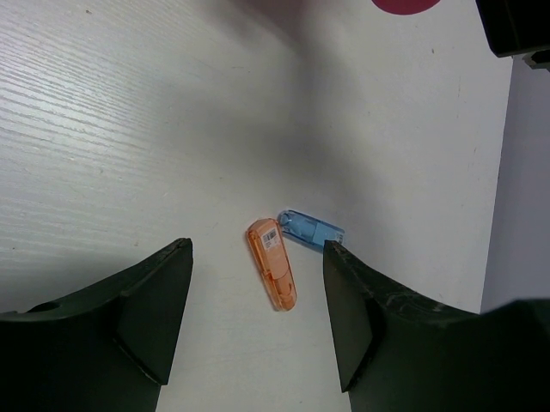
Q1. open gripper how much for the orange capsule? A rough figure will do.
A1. Approx. 1 inch.

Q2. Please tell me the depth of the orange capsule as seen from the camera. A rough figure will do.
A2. Approx. 10 inches.

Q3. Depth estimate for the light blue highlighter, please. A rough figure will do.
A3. Approx. 12 inches.

